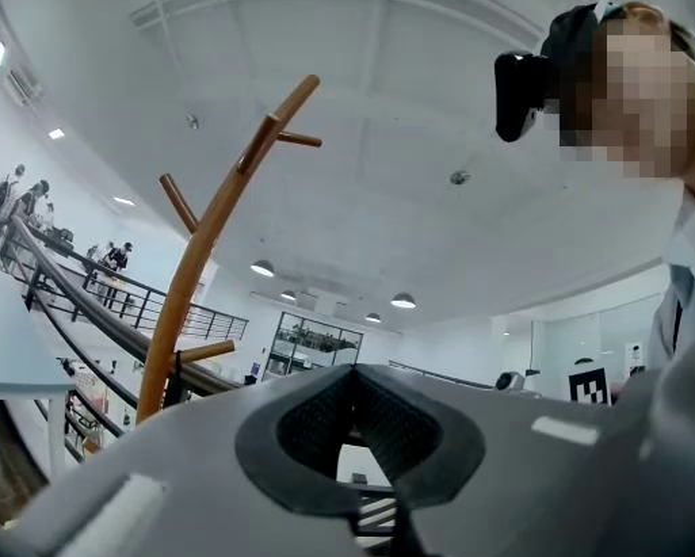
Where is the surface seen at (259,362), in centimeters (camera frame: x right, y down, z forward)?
(-303.5, 292.9, 654.2)

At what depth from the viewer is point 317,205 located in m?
3.672

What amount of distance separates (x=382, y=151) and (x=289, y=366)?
7071mm

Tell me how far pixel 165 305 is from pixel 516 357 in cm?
496.0

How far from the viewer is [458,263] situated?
401.8cm

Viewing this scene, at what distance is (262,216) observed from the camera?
4287 mm

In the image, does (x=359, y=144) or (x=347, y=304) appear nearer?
(x=359, y=144)

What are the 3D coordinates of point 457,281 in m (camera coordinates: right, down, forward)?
(2.485, 0.082, 4.284)

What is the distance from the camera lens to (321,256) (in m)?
5.230

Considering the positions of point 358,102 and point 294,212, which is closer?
point 358,102

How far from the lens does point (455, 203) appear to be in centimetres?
273.9

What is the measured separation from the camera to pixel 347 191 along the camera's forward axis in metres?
3.175

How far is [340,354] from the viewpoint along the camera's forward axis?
7200 mm

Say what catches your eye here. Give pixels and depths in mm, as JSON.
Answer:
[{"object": "rack", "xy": [210, 229], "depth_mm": 244}]

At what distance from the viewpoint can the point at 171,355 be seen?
21.0 centimetres

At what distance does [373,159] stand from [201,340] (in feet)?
18.432

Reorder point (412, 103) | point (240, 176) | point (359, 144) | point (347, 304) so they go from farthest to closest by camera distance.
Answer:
point (347, 304) > point (359, 144) > point (412, 103) > point (240, 176)

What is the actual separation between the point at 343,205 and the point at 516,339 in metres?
4.385
